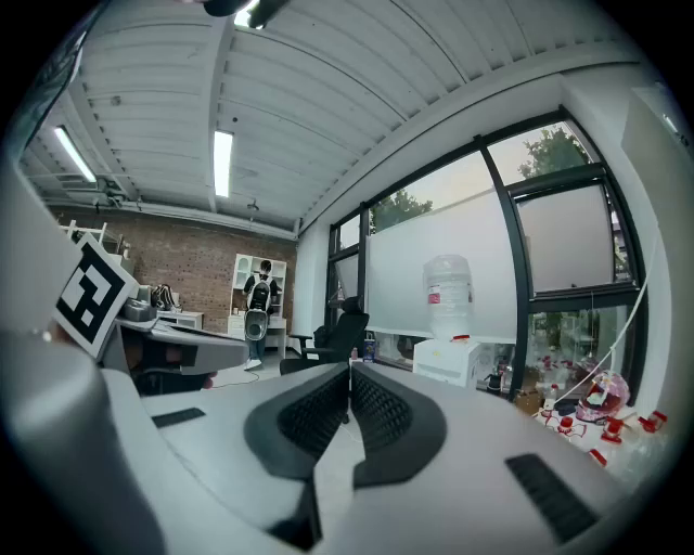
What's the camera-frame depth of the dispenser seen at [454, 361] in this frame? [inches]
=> Its depth is about 25.5in.
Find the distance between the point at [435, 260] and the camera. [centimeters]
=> Estimated at 84.6cm.
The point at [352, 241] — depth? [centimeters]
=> Maybe 265.2cm.
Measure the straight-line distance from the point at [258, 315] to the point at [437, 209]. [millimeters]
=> 2821mm
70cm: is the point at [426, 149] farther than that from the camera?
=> Yes
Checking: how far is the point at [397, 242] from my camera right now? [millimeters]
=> The depth is 1851mm.
